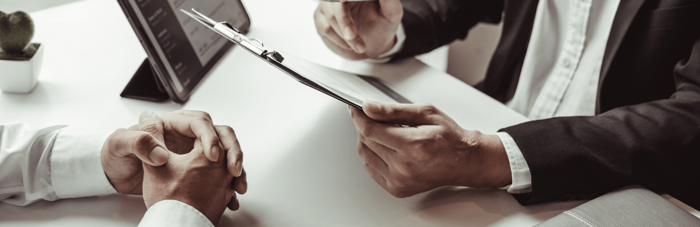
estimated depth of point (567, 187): 62.3cm
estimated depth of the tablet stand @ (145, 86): 79.3cm
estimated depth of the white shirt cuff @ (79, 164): 62.1cm
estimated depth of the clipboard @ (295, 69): 56.5cm
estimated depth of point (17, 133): 64.0cm
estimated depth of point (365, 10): 87.5cm
